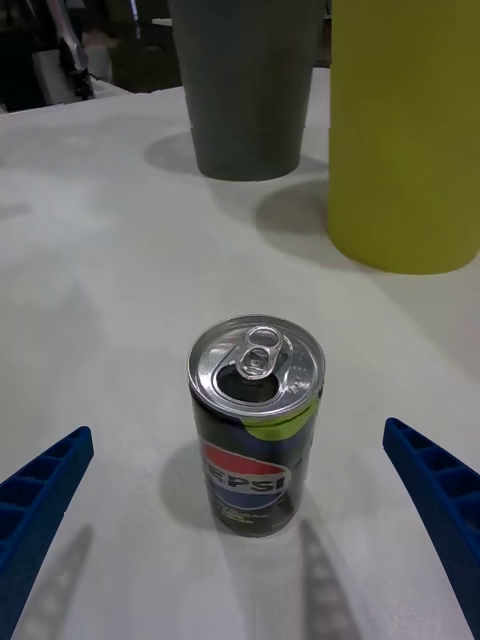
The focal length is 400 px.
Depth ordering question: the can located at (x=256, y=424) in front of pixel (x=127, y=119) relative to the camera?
Yes
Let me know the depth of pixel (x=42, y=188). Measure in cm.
~54.2 centimeters
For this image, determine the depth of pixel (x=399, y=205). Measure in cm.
~32.4 centimeters
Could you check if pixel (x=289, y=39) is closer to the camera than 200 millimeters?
No
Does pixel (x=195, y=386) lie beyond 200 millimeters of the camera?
No
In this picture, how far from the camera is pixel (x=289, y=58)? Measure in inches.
~17.8 inches
